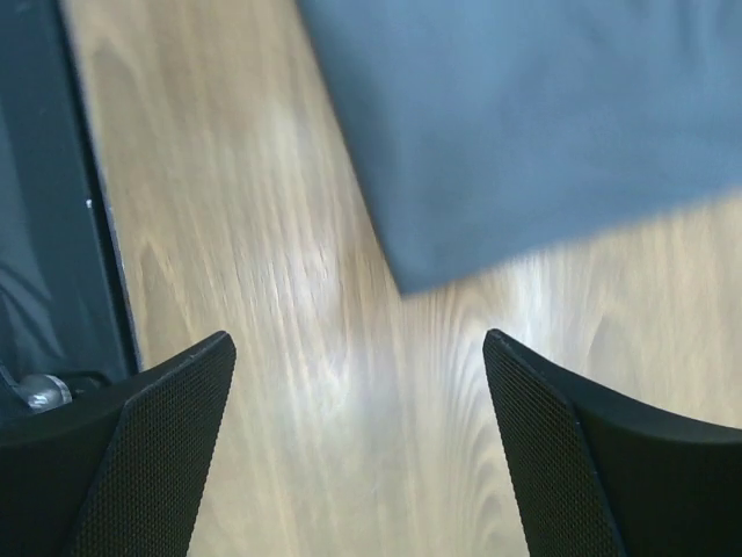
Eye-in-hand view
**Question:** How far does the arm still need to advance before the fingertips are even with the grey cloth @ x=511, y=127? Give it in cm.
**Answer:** 11.9

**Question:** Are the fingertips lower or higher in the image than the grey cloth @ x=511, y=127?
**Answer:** lower

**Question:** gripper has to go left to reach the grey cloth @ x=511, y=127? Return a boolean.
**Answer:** false

